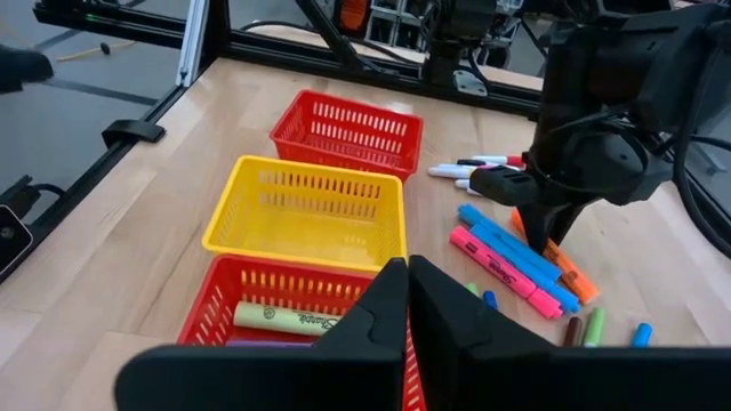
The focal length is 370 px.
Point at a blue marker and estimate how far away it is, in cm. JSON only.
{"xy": [471, 216], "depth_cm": 39.5}
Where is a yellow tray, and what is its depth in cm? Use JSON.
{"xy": [303, 212], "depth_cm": 37.4}
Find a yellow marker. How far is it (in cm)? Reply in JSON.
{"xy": [255, 315], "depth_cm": 27.3}
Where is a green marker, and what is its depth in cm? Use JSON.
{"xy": [592, 337], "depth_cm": 31.8}
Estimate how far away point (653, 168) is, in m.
0.281
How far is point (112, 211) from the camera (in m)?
0.339
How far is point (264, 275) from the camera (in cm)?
27.1
